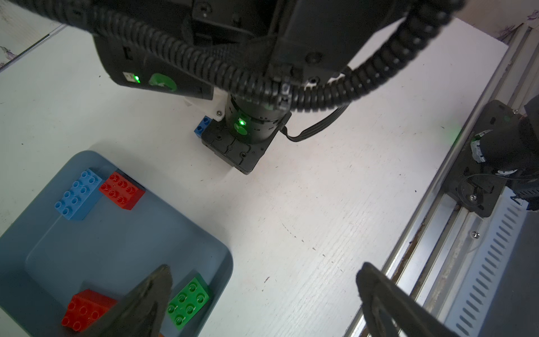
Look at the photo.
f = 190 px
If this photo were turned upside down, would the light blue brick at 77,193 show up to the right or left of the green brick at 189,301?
right
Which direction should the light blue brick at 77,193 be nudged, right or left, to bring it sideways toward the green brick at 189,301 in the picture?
right
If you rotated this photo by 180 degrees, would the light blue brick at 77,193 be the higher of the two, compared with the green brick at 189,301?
no
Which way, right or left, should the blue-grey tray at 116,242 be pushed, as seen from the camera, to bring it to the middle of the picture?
right
